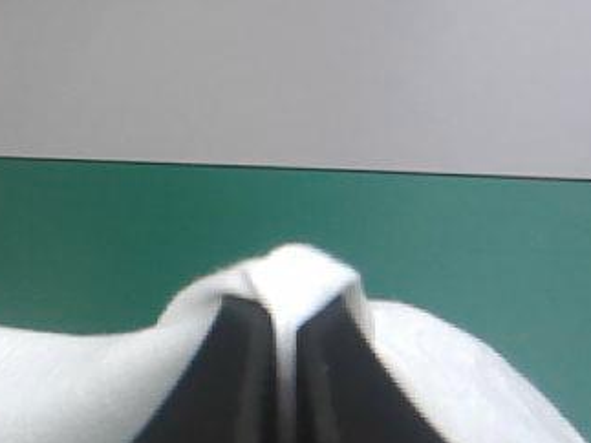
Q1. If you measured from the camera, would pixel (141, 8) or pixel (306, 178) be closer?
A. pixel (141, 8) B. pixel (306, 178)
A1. B

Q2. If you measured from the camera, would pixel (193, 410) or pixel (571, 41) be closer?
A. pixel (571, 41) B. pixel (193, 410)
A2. B

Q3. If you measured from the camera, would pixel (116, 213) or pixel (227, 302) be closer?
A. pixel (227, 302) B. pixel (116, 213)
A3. A

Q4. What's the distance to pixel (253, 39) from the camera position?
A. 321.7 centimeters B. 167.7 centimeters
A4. B

